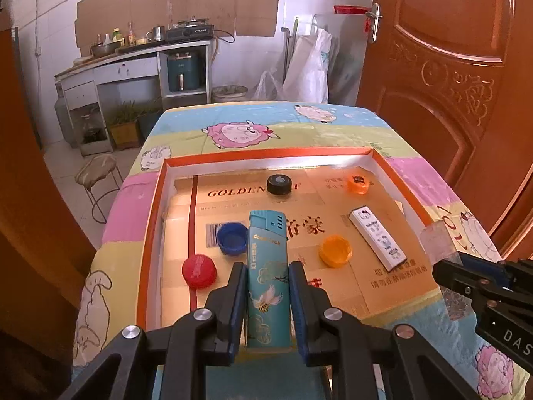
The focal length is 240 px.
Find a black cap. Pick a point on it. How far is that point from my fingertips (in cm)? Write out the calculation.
Where the fingertips would meet: pixel (268, 269), depth ≈ 13.1 cm
Black cap: pixel (280, 184), depth ≈ 27.7 cm
Ahead = object depth - fingertip depth = 27.7 - 13.1 = 14.6 cm
Right of the fingertips ≈ 1.3 cm
Down from the fingertips ≈ -6.2 cm
Total distance = √(ahead² + right² + down²) = √(14.6² + 1.3² + (-6.2)²) = 15.9 cm
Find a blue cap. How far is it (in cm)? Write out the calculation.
Position in the image: (232, 239)
Edges: (232, 222), (232, 256)
Size in pixels = 256 - 222 = 34 px
Real size ≈ 3.2 cm
Depth = focal length · real size / size in pixels = 240 · 3.2 / 34 = 22.6 cm
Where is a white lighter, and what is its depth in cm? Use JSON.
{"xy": [377, 243], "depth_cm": 22.1}
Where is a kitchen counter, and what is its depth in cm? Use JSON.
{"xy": [136, 58], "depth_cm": 113.5}
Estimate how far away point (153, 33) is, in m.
1.336
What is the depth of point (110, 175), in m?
1.309
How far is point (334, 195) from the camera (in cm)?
28.4
